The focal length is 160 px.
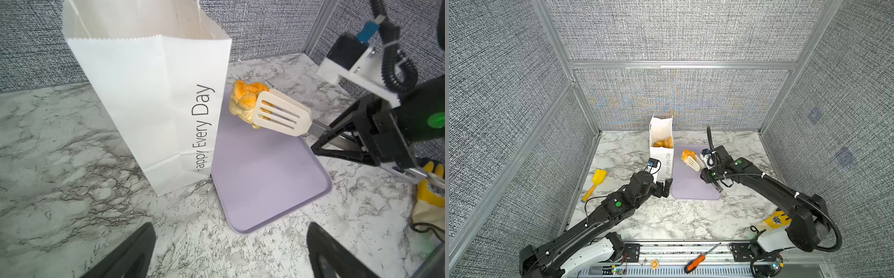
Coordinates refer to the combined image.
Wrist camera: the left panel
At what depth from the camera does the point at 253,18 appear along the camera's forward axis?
0.560 meters

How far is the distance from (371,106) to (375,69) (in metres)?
0.037

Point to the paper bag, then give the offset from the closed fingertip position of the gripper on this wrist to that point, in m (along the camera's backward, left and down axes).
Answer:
[156, 96], offset (-0.054, 0.068, -0.092)

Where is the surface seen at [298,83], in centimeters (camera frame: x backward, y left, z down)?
(-58.4, -26.1, -20.8)

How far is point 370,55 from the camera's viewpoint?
0.543 ft

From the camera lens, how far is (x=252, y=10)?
1.781ft

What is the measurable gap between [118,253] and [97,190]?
12.37 inches

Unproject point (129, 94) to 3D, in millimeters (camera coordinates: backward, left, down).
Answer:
(-133, 86, -38)

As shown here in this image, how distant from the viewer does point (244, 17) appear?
0.546m

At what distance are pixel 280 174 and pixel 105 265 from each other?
1.154ft

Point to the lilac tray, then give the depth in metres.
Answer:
[265,173], 0.365 metres

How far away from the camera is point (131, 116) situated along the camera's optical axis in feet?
0.487

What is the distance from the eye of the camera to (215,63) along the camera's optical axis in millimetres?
142

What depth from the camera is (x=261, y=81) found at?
0.560 meters

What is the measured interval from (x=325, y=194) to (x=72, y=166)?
54.2 centimetres

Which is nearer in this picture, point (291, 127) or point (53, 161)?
point (291, 127)

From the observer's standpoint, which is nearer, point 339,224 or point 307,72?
point 339,224

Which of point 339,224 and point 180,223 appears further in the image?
point 339,224

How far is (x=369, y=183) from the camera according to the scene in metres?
0.394
